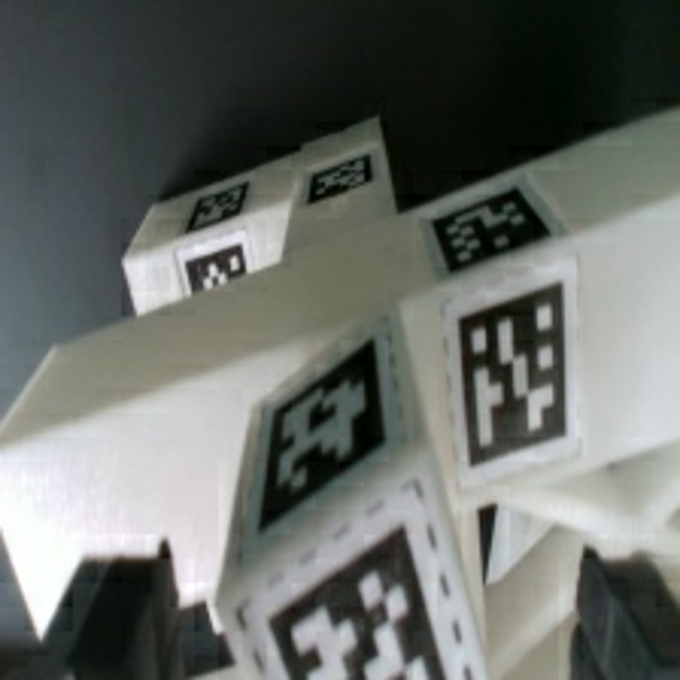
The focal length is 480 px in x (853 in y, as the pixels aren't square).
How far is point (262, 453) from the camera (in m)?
0.076
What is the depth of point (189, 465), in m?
0.096
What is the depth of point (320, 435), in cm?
7.1
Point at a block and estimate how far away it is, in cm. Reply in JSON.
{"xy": [344, 560], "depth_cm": 6.0}
